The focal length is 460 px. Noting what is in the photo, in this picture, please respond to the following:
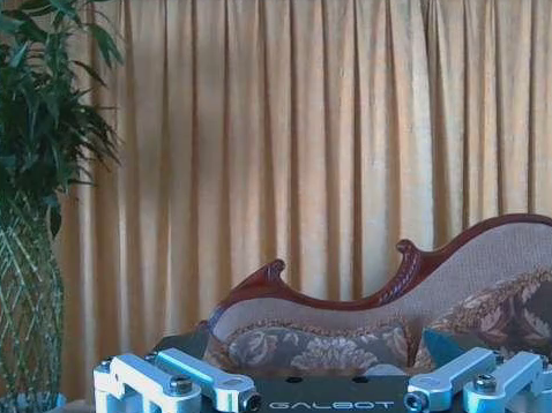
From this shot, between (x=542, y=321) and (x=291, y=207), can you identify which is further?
(x=291, y=207)

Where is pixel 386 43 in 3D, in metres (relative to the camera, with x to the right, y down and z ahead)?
(0.605, -0.892, 2.511)

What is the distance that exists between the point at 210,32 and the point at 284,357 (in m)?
1.791

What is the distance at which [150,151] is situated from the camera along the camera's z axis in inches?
99.64

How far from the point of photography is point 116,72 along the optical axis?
8.336ft

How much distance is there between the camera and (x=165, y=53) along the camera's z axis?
8.341 feet

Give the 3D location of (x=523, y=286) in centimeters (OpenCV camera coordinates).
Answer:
(93.5, 30.2, 165.9)

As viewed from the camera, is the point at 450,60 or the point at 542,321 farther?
the point at 450,60

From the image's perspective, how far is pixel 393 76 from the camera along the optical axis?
8.216 feet

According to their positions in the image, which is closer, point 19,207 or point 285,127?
point 19,207

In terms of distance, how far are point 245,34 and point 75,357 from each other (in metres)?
1.997

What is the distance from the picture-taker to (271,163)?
2515 millimetres

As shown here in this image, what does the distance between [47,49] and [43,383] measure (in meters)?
1.357

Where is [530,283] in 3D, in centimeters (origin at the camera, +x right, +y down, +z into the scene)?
(96.2, 29.0, 166.1)

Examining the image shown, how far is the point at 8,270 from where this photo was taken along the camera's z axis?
1.793m

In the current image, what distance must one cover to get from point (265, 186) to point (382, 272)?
797 millimetres

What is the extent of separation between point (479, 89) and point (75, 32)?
222.6cm

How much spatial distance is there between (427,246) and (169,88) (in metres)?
1.634

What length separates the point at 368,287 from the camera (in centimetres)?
245.8

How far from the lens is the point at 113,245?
2510 millimetres

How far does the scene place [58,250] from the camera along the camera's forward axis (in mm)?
2475
